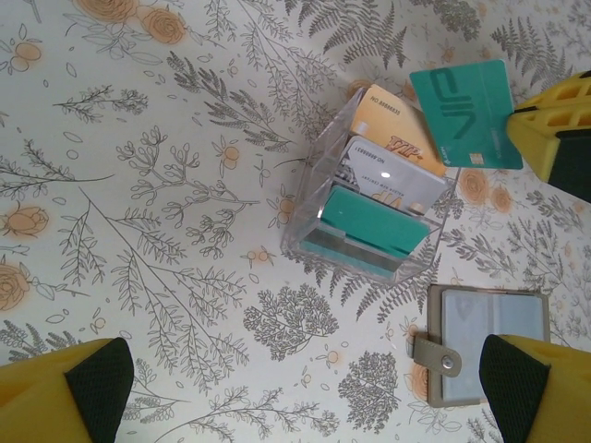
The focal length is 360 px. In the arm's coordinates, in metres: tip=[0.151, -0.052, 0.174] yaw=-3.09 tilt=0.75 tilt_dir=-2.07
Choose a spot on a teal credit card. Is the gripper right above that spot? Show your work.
Teal credit card: pixel (464, 101)
Where the gripper would land: (197, 311)
Error right in the image ≈ 0.130 m
Error up in the image ≈ 0.122 m
Image right, in the arm's axes = (cos(yaw), sin(yaw)) = (cos(-3.09), sin(-3.09)) = (-0.999, -0.052)
Image up, in the arm's axes = (-sin(yaw), cos(yaw)) = (0.052, -0.999)
Move = error right × image right + error up × image up = 0.130 × (-0.999, -0.052) + 0.122 × (0.052, -0.999) = (-0.124, -0.129) m
Target = tip + move = (0.151, -0.052) + (-0.124, -0.129) = (0.027, -0.181) m
Length of the move = √((-0.124)² + (-0.129)²) = 0.179 m
Lined up (within 0.02 m)? 0.179 ≥ 0.02, so no
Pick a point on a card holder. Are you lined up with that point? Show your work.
Card holder: pixel (446, 360)
Where the gripper would land: (197, 311)
Error right in the image ≈ 0.197 m
Error up in the image ≈ -0.046 m
Image right, in the arm's axes = (cos(yaw), sin(yaw)) = (cos(-3.09), sin(-3.09)) = (-0.999, -0.052)
Image up, in the arm's axes = (-sin(yaw), cos(yaw)) = (0.052, -0.999)
Move = error right × image right + error up × image up = 0.197 × (-0.999, -0.052) + (-0.046) × (0.052, -0.999) = (-0.199, 0.036) m
Target = tip + move = (0.151, -0.052) + (-0.199, 0.036) = (-0.048, -0.016) m
Length of the move = √((-0.199)² + 0.036²) = 0.202 m
Lined up (within 0.02 m)? 0.202 ≥ 0.02, so no
